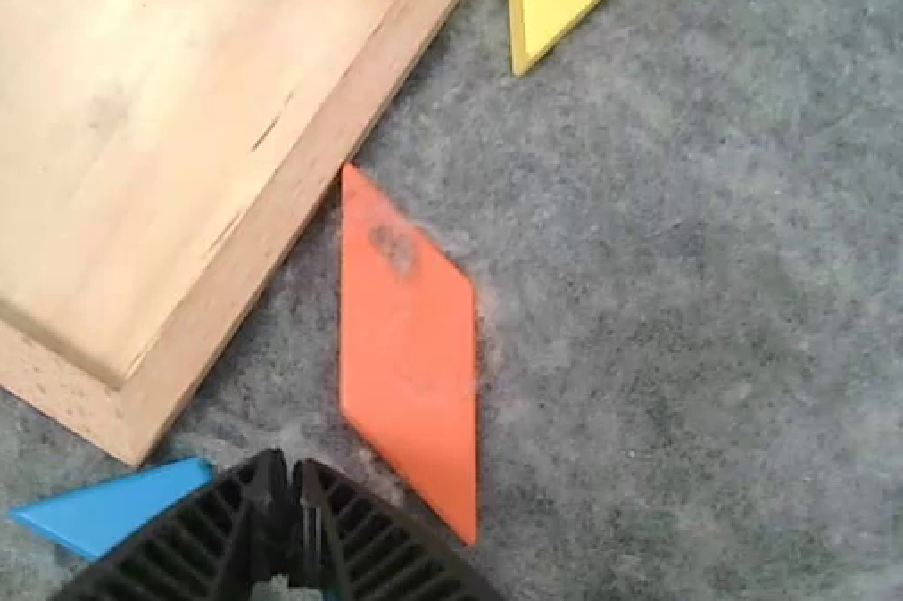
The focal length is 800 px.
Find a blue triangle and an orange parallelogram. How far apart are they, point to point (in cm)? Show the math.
Blue triangle: at (125, 510), depth ≈ 13.9 cm
Orange parallelogram: at (407, 343), depth ≈ 14.9 cm
Offset in the image plane ≈ 5.7 cm
Depth offset = 14.9 - 13.9 = 1.0 cm
Total distance = sqrt(offset in the image plane^2 + depth offset^2) = sqrt(5.7^2 + 1.0^2) = 5.8 cm
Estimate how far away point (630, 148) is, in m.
0.17
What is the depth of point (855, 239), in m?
0.18
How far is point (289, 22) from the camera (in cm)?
16.3
